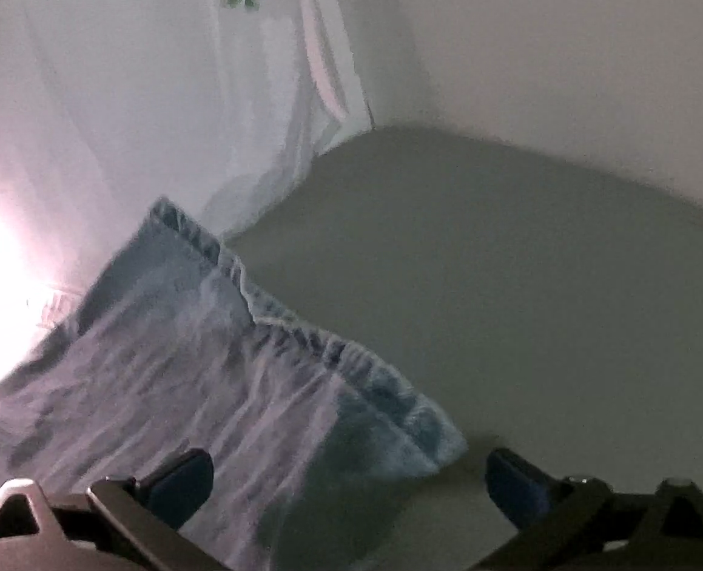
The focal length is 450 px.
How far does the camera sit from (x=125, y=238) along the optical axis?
36.9 cm

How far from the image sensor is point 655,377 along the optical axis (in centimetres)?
23.3

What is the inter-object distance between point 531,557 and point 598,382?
22.6 cm

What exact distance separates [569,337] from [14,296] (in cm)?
44.7

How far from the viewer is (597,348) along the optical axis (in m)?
0.264

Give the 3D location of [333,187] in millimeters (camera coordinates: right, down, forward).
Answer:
(-21, -113, 509)

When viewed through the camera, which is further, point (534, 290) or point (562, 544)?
point (534, 290)

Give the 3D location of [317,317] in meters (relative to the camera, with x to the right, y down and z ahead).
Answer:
(-0.027, 0.025, 0.356)

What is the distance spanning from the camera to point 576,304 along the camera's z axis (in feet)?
0.974

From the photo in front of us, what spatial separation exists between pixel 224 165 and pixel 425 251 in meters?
0.205

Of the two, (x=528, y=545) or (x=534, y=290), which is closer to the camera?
(x=528, y=545)

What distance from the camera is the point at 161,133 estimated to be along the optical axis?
0.363 m

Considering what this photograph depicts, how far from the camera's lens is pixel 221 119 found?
0.396m

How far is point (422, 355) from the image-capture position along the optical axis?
0.300 meters

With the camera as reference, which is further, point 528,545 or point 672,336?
point 672,336

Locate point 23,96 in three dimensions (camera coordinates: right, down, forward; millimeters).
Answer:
(-265, -165, 274)

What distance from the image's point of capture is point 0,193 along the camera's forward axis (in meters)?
0.288

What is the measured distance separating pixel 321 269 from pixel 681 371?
30.5 centimetres

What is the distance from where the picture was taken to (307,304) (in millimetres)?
373

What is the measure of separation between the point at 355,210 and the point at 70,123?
0.291 meters

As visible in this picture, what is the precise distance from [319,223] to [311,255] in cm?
5.3
